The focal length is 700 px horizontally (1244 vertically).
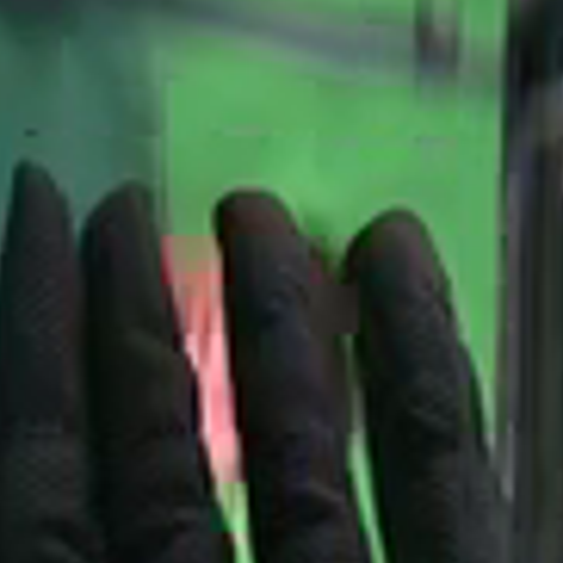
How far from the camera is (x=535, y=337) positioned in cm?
274.0

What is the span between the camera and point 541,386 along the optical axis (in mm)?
2716

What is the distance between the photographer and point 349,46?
1.596 ft

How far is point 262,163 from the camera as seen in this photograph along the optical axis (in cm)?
138.6

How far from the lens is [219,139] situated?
1363 mm

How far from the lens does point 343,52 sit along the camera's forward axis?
0.488 metres
